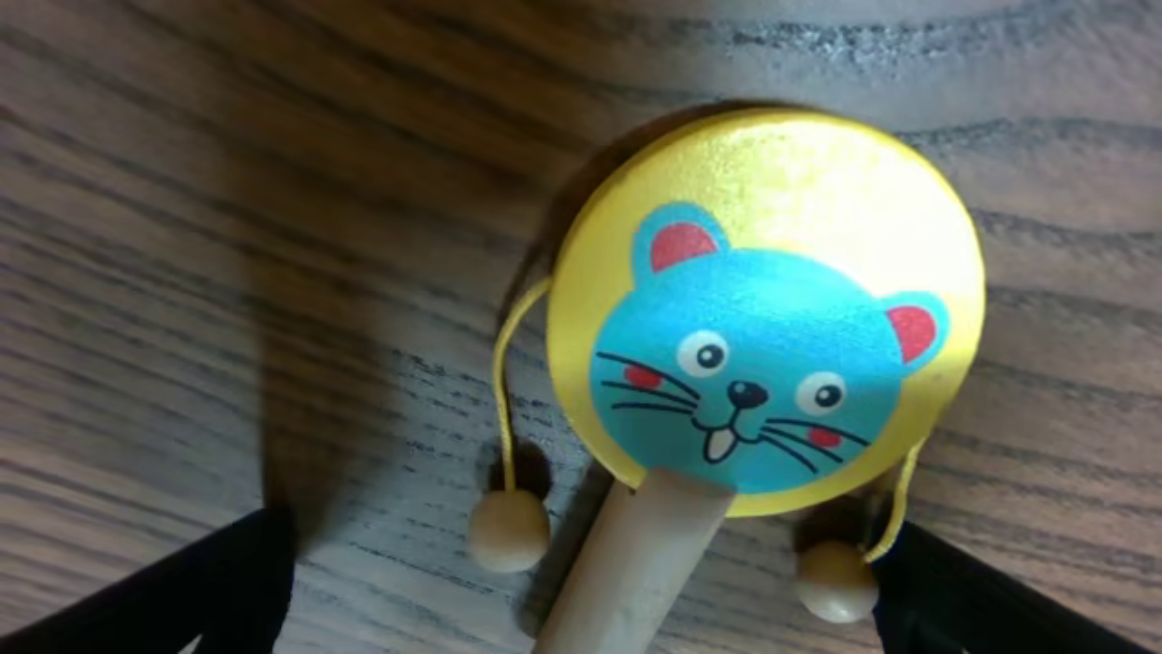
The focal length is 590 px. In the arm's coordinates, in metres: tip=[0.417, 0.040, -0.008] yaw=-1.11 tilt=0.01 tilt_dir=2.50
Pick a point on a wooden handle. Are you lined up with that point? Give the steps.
Wooden handle: pixel (656, 525)
Going straight down, the gripper lands at: (578, 537)
Offset right in the image ≈ 0.011 m
Offset up in the image ≈ 0.015 m
Image right, in the arm's axes = (cos(yaw), sin(yaw)) = (cos(-1.11), sin(-1.11)) = (0.445, -0.896)
Image up, in the arm's axes = (-sin(yaw), cos(yaw)) = (0.896, 0.445)
Move = offset right × image right + offset up × image up = 0.011 × (0.445, -0.896) + 0.015 × (0.896, 0.445) = (0.018, -0.003) m
New position = tip + move = (0.417, 0.040) + (0.018, -0.003) = (0.435, 0.037) m
Length of the move = √(0.018² + (-0.003)²) = 0.018 m
Lined up (within 0.02 m)? 0.018 < 0.02, so yes
